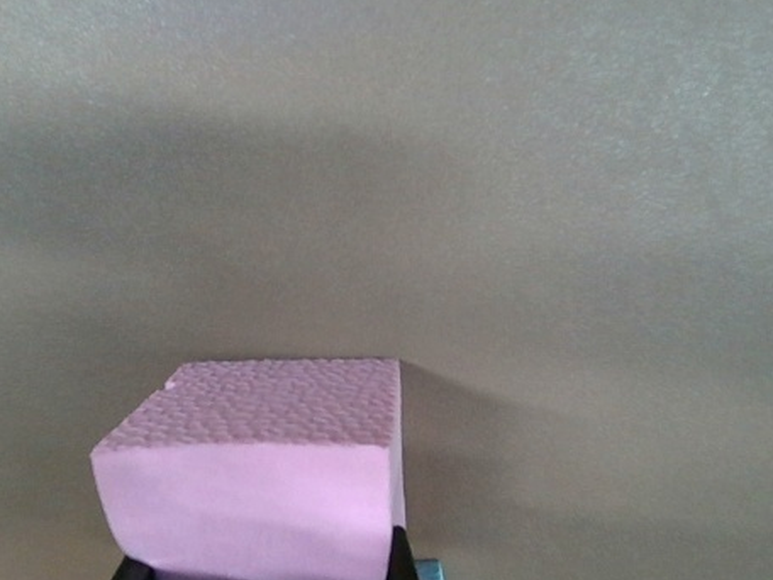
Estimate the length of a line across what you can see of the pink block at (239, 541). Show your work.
Real size ≈ 5.3 cm
Opposite edges: (121, 545), (389, 538)
Size in the image = √((389 - 121)² + (545 - 538)²) = 268 px
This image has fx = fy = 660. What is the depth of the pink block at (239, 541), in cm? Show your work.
Distance from the camera = focal length × real size / size in the image = 660 × 5.3 / 268 = 13.1 cm
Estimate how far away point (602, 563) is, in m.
0.180
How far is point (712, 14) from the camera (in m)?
0.143
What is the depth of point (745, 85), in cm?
14.5
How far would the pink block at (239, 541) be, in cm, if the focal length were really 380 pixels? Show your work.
Distance from the camera = focal length × real size / size in the image = 380 × 5.3 / 268 = 7.5 cm
